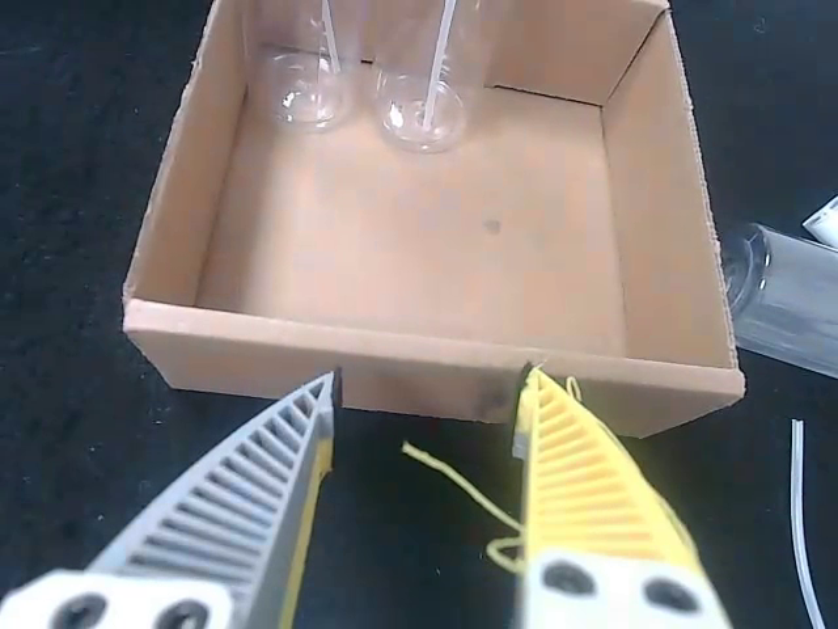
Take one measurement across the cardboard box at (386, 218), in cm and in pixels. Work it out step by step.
Real span ≈ 16.5 cm
Edges: (145, 218), (710, 218)
Apparent span = 710 - 145 = 565 px
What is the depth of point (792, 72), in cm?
30.4
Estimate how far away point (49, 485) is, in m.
0.17
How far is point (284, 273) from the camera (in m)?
0.21
